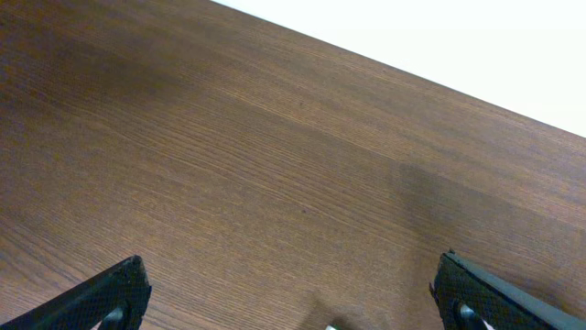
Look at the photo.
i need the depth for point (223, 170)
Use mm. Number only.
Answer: 356
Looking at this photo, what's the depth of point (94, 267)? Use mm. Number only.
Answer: 302
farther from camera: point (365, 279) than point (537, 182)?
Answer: no
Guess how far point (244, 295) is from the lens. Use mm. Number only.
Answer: 307
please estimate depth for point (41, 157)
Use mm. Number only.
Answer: 338
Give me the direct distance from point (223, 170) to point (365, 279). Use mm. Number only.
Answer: 204
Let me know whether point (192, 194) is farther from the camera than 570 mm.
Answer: no
